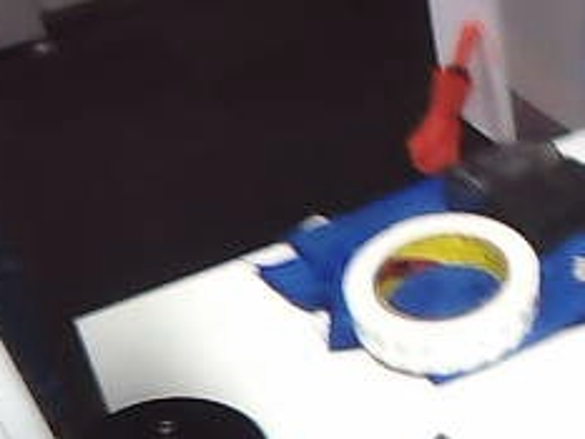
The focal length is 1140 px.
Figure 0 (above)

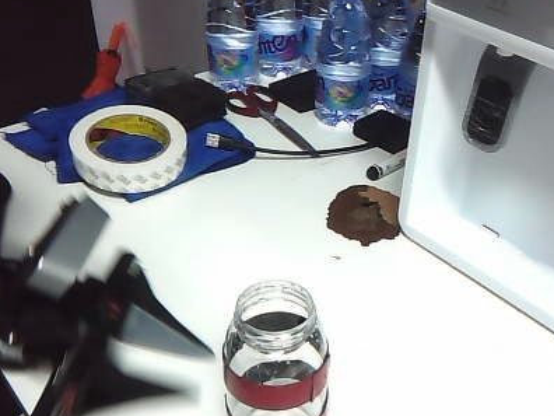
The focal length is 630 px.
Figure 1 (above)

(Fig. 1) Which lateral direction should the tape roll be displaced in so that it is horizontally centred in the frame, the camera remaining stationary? right
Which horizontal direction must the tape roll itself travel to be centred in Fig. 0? left
